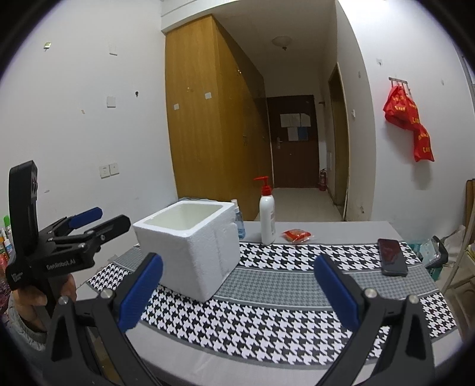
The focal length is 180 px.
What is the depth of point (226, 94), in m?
1.560
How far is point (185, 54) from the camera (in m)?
1.321
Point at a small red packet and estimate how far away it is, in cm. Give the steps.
Location: (296, 236)
Edges: (284, 238), (310, 233)
Size in pixels = √((310 - 284)² + (238 - 233)²) = 26 px
Real size ≈ 8.0 cm
Distance = focal length × real size / size in pixels = 180 × 8.0 / 26 = 55.4 cm
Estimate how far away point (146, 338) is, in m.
0.233
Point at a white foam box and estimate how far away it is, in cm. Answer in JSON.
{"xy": [195, 239], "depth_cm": 29.5}
